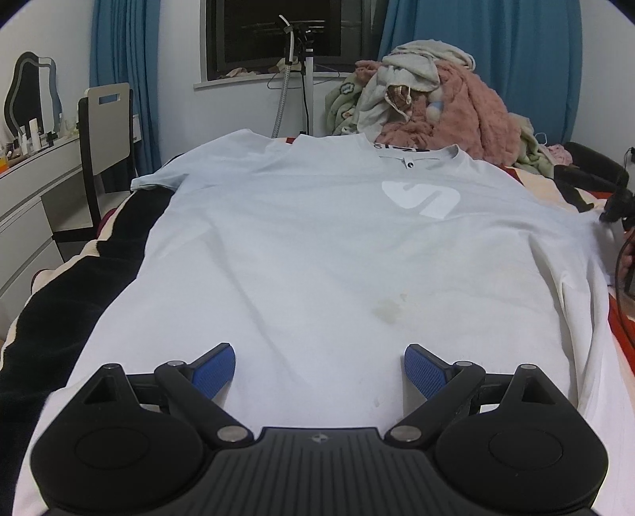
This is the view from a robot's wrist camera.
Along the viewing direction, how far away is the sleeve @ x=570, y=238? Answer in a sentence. From the lens, the sleeve @ x=570, y=238 is about 0.318 m away.
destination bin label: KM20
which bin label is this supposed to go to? it should go to the bin labelled KM20.
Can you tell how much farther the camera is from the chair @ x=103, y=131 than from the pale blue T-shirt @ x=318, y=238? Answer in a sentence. Behind the pale blue T-shirt @ x=318, y=238, at a greater camera distance, sits the chair @ x=103, y=131, by 0.527 m.
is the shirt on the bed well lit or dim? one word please well-lit
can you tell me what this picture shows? a pale shirt is spread out on a bed in front of a black gripper with blue pads, with a pile of clothes, blue curtains and a vanity with a chair behind it.
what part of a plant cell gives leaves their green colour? the chloroplasts
